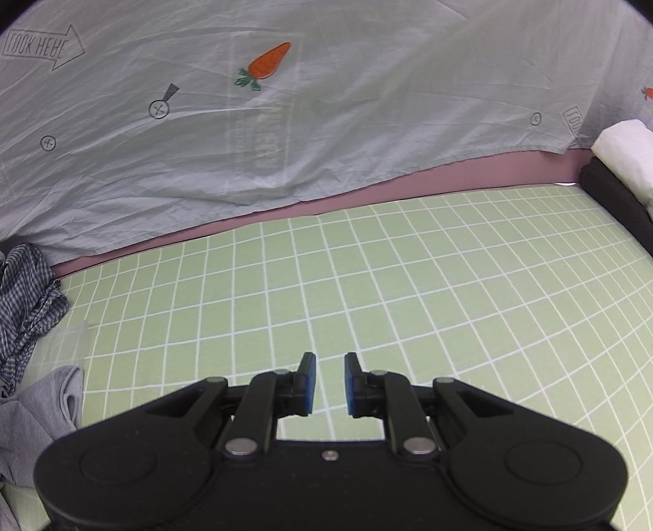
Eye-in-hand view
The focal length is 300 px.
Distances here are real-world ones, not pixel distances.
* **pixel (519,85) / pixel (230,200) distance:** 0.488 meters
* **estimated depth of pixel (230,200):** 0.388 meters
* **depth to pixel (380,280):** 0.327 meters
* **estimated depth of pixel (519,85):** 0.342 meters
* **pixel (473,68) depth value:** 0.321 meters
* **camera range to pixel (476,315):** 0.284 meters
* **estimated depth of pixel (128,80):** 0.239 meters
